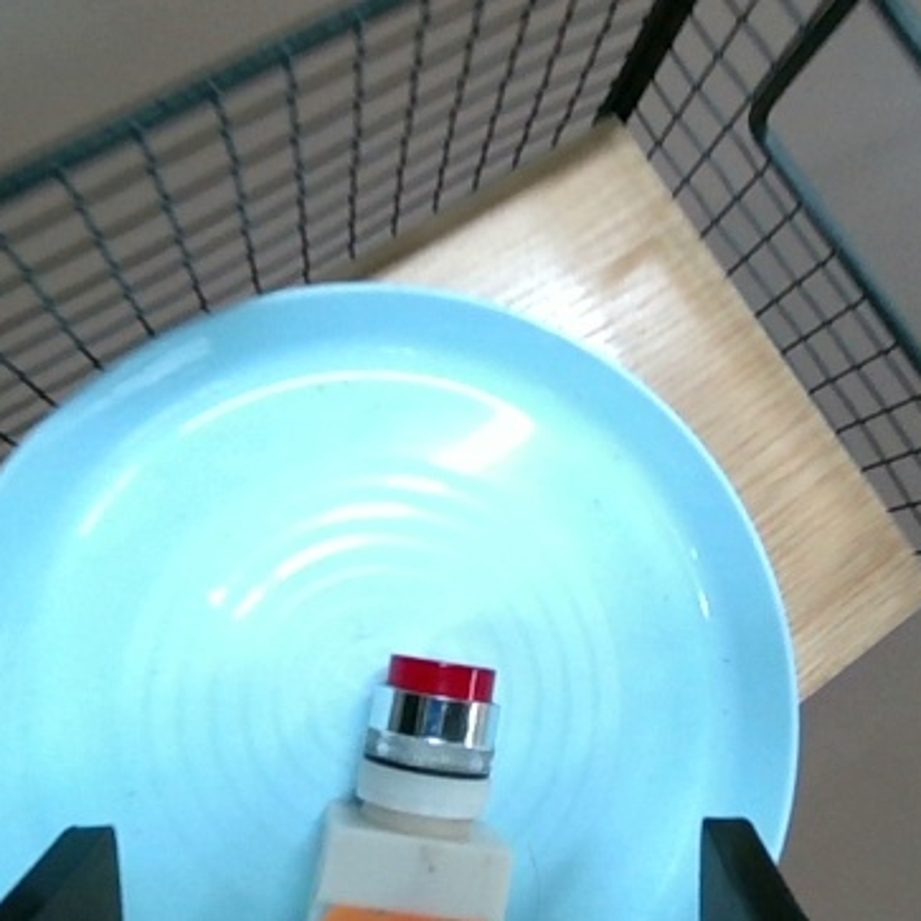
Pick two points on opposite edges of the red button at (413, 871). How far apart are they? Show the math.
True size ≈ 4.6 cm
Endpoints: (318, 856), (508, 887)
Size in pixels = sqrt((508 - 318)^2 + (887 - 856)^2) = 193 px
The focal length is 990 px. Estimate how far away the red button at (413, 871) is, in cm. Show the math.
Distance = focal length * true size / size in pixels = 990 * 4.6 / 193 = 23.6 cm
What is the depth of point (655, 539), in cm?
24.1
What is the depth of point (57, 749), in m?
0.228
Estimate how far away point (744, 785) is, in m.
0.235
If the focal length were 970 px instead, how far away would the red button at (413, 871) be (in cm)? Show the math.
Distance = focal length * true size / size in pixels = 970 * 4.6 / 193 = 23.1 cm
